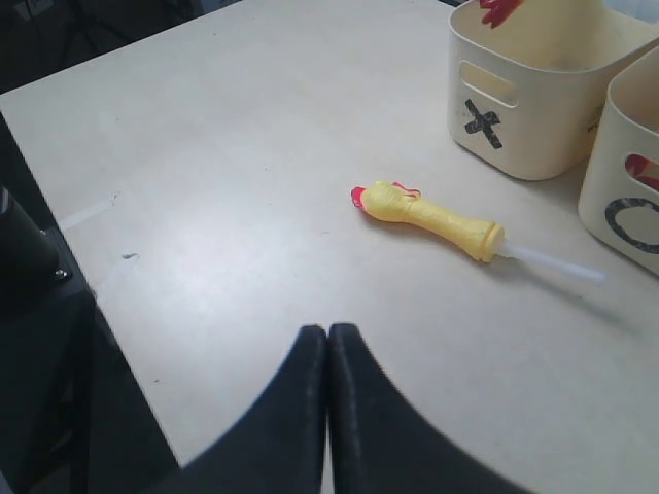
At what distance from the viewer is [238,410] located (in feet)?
1.387

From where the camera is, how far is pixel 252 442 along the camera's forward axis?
71 millimetres

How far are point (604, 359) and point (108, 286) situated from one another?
0.471 m

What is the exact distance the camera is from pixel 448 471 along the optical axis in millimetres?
62

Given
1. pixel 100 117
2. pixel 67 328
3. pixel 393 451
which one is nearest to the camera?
pixel 393 451

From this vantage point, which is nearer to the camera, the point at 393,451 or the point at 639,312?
the point at 393,451

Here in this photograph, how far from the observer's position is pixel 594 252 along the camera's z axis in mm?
494

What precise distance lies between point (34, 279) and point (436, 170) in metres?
0.450

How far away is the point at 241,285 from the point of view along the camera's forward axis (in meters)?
0.512

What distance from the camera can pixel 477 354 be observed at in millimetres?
434

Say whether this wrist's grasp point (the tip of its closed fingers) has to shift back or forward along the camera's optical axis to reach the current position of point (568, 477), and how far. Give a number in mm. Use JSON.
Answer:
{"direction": "forward", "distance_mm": 243}

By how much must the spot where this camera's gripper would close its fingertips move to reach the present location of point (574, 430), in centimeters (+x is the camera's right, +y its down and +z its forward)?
(18.5, 12.2, 26.5)

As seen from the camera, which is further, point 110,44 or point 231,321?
point 110,44

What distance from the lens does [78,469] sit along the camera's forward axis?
47.4 centimetres

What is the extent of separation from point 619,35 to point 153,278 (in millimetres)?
630

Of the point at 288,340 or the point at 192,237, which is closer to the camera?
the point at 288,340

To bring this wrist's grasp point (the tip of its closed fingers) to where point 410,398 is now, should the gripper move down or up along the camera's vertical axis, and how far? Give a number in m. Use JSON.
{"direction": "down", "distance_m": 0.109}

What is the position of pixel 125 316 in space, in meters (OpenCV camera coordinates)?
(-0.199, 0.089, 0.502)

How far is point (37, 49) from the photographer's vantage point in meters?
1.733

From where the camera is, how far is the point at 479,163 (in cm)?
59.9

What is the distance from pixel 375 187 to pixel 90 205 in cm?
35.0

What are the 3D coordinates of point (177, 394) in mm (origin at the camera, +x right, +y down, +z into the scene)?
(-129, 145, 439)

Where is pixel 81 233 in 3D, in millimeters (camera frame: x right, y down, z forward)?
(-284, 8, 590)

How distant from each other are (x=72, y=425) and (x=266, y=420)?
50.8 cm

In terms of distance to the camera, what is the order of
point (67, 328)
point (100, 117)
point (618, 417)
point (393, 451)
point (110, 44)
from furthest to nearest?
1. point (110, 44)
2. point (100, 117)
3. point (67, 328)
4. point (618, 417)
5. point (393, 451)

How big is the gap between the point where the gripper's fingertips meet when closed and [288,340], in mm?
353

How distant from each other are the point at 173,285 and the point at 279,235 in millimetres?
121
